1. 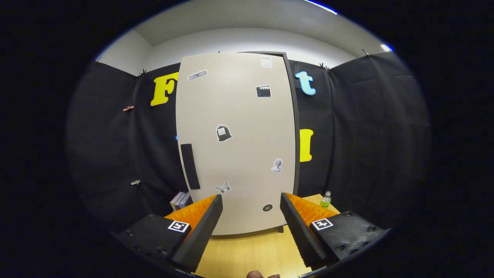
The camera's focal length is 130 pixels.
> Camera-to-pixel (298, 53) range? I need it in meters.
0.794m
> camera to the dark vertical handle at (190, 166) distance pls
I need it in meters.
0.279m
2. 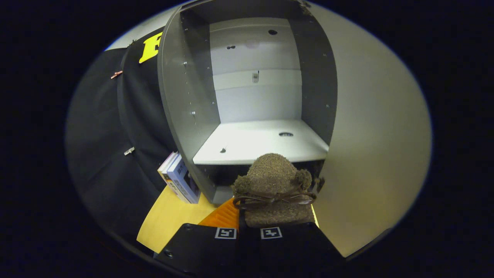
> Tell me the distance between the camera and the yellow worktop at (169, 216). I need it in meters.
0.382m
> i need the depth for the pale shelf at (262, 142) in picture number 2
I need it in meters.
0.333m
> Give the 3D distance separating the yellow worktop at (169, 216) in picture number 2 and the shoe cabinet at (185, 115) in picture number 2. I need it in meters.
0.502m
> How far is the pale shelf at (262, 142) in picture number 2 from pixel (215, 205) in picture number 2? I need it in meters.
0.371m
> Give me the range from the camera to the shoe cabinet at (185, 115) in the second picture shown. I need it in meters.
0.253m
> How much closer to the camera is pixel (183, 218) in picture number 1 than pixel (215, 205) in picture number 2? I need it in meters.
0.378m
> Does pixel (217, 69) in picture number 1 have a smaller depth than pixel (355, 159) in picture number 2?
Nope
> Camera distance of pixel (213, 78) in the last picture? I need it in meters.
0.424m
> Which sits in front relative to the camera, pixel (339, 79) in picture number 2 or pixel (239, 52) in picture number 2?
Pixel (339, 79) in picture number 2
